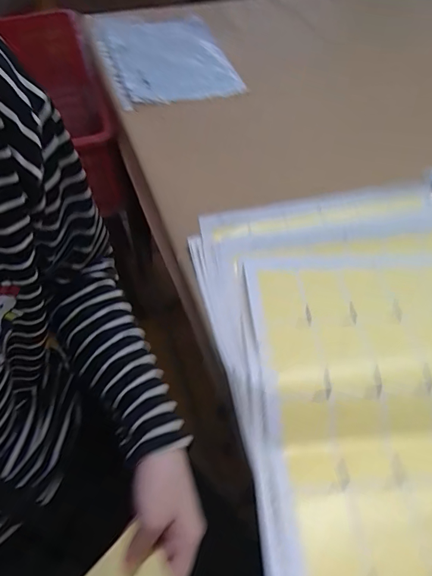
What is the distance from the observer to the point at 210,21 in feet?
3.187

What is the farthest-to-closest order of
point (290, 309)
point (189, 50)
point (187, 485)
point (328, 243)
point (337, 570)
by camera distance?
point (189, 50)
point (328, 243)
point (290, 309)
point (187, 485)
point (337, 570)

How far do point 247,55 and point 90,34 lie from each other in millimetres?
378

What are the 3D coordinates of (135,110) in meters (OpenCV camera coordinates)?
(-0.132, -0.293, 0.718)

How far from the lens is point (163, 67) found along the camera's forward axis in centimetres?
79.0

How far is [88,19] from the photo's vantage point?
2.959ft

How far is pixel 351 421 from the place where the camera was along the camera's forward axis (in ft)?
1.304

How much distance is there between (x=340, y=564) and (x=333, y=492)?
52 mm

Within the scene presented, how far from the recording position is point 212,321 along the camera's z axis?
485mm

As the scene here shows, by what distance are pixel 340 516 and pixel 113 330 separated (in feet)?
0.841

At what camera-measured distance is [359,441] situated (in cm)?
38.8

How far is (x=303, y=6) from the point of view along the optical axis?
93.3 centimetres

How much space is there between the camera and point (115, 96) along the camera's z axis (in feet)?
2.464

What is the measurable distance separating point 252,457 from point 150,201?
0.389 meters

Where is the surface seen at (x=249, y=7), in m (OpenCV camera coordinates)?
(0.074, -0.630, 0.975)

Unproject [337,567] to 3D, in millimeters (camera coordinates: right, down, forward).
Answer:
(92, 213, 330)

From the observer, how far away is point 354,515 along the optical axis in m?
0.353

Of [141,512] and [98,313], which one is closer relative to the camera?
[141,512]

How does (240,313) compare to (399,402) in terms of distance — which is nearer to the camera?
(399,402)

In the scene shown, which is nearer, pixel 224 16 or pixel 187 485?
pixel 187 485

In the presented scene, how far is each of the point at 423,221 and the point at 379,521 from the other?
1.157 ft

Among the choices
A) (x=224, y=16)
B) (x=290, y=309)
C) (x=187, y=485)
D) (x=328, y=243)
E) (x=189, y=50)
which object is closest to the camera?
(x=187, y=485)

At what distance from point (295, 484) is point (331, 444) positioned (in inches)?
1.87
